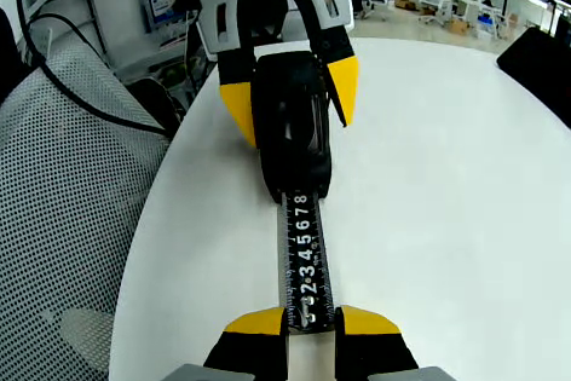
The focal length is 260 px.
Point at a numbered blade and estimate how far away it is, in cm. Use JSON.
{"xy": [307, 282], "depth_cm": 12.6}
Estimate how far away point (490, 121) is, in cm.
24.1
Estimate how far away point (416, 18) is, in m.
3.097
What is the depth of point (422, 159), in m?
0.202
